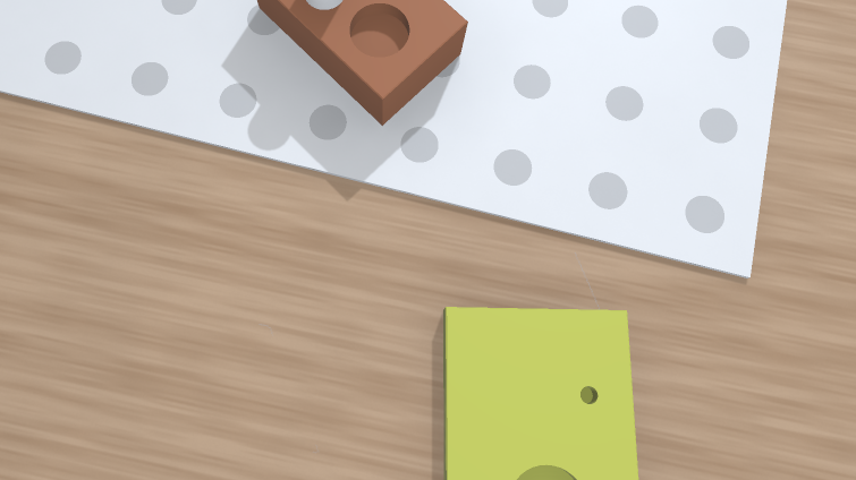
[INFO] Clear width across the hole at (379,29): 25 mm
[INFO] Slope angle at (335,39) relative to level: 0 deg
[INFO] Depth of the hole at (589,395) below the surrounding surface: 7 mm
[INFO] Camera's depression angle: 77 deg
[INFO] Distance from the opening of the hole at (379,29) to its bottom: 8 mm
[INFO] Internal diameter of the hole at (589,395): 7 mm
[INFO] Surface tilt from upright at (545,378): 90 deg
